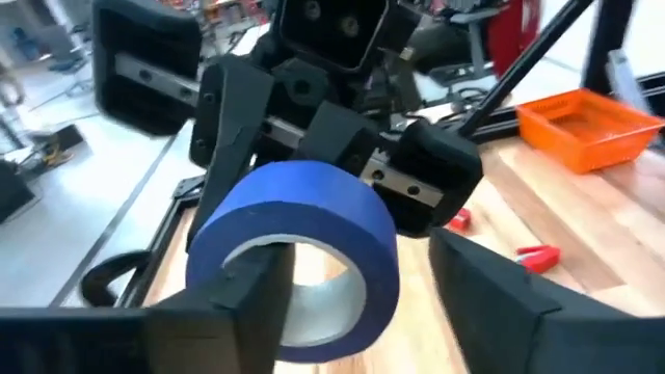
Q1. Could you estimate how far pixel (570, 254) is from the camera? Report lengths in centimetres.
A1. 37.1 centimetres.

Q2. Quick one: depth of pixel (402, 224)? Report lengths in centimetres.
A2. 19.4 centimetres.

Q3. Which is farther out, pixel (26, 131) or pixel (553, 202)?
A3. Pixel (26, 131).

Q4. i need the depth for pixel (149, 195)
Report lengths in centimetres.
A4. 233.2 centimetres.

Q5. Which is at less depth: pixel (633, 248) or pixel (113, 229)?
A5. Pixel (633, 248).

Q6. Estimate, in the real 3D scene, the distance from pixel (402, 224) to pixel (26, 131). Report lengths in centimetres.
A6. 390.3 centimetres.

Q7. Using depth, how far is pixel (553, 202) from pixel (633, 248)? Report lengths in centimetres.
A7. 10.0 centimetres.

